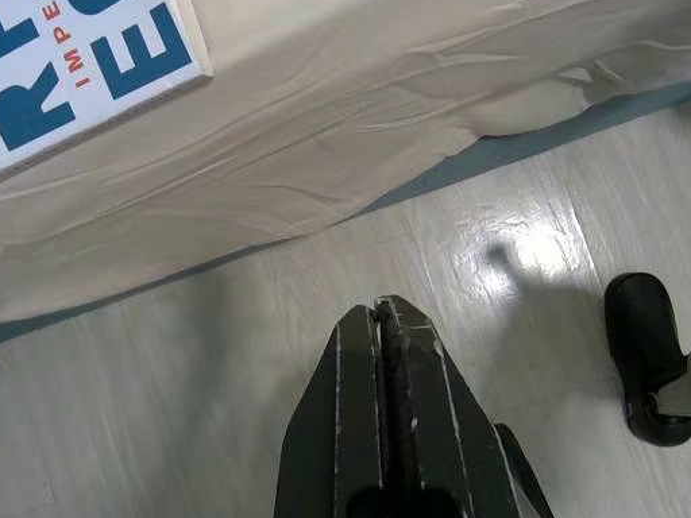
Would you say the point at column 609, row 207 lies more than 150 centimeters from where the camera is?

no

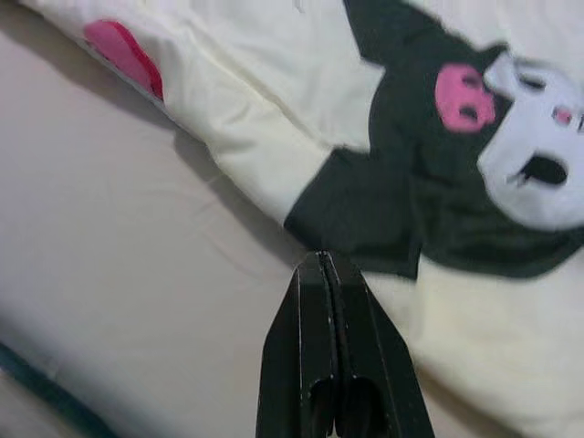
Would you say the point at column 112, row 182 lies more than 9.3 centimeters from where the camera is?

yes

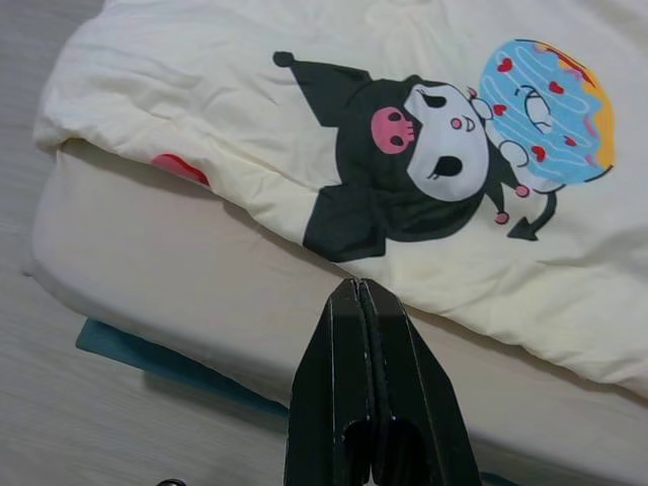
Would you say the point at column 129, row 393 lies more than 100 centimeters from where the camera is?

no

